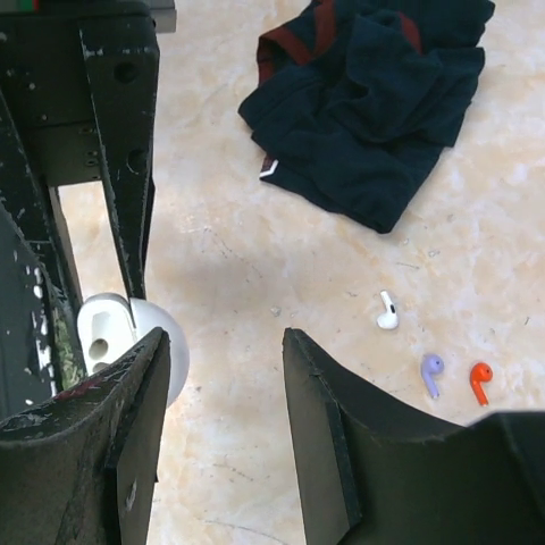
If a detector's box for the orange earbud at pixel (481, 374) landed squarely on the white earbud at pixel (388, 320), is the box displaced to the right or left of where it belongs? left
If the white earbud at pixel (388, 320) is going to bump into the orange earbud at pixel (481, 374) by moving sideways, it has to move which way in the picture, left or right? right
